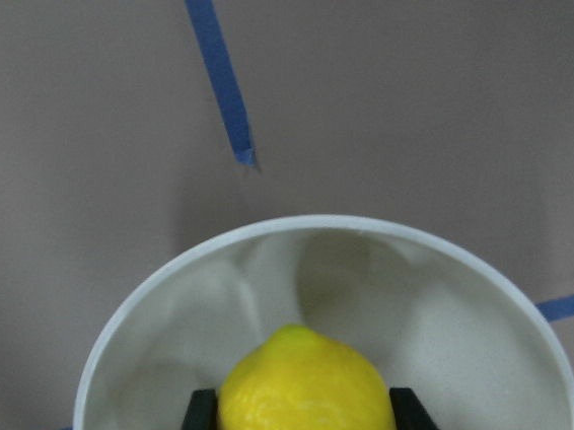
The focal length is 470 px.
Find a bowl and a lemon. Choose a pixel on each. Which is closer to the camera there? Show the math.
Bowl: pixel (445, 329), depth: about 19.5 cm
Lemon: pixel (306, 420), depth: about 12.4 cm
Comparison: 12.4 < 19.5
Closer: lemon
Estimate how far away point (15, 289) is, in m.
0.211
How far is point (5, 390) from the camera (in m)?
0.225
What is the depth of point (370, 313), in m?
0.203
